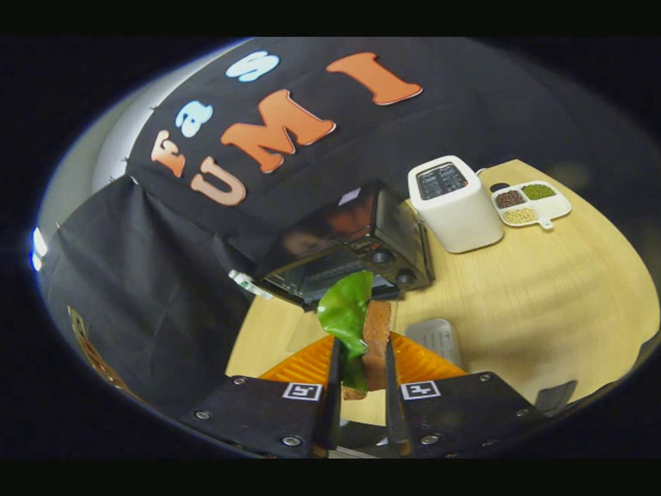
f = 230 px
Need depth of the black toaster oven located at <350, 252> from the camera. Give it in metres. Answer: 0.351 metres.
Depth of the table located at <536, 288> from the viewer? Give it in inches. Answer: 9.6 inches.
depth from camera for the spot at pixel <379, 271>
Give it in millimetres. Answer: 373 millimetres.
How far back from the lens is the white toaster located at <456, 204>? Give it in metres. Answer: 0.324 metres.
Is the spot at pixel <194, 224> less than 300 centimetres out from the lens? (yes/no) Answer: Yes.
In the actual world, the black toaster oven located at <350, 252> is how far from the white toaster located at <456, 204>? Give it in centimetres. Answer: 20.0 centimetres.
